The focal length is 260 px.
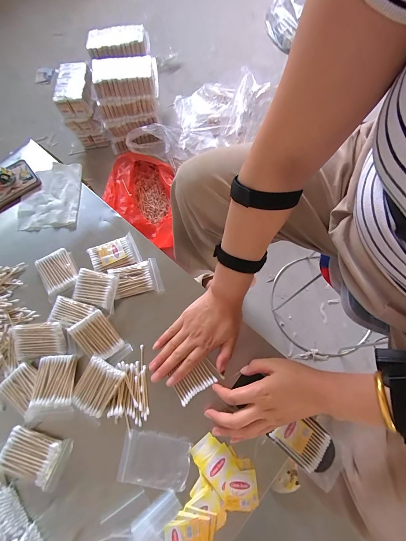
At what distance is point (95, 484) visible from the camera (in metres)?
0.43

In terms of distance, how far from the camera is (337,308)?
0.89m

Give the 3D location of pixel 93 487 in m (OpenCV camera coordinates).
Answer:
(-0.179, 0.355, 0.425)

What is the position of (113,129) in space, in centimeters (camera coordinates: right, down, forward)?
(-34.6, -54.2, 99.7)

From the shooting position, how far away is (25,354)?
1.349ft

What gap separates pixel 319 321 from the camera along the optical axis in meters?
0.88

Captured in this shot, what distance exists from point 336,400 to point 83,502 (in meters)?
0.37

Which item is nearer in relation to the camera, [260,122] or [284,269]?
[260,122]

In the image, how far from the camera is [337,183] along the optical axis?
15.69 inches

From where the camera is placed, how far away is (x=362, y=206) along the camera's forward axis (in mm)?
328

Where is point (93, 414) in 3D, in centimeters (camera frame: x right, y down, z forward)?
(-16.2, 21.3, 38.4)

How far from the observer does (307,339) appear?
867 mm

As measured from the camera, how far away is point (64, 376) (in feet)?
1.29

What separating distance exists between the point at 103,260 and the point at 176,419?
0.29 m

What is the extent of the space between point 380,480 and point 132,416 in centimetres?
34.6

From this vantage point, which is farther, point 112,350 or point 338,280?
point 338,280

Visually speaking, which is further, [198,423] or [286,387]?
[198,423]

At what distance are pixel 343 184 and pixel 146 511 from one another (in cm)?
54.7

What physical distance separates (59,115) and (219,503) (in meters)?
1.24

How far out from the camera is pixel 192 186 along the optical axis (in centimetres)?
43.8

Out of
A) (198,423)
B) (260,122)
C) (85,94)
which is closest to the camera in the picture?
(198,423)

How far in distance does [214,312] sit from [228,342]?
2.11 inches

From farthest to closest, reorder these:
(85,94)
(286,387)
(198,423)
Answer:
(85,94), (198,423), (286,387)
